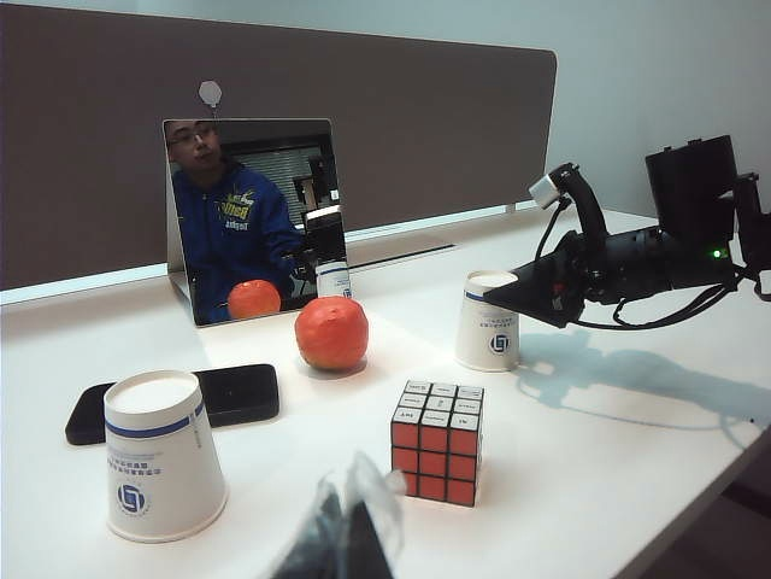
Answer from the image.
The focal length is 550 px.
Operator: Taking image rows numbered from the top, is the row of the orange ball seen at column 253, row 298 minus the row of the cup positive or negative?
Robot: negative
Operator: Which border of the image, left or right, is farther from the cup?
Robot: right
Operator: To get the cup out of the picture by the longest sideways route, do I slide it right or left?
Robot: right
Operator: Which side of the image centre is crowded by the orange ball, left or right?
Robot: left
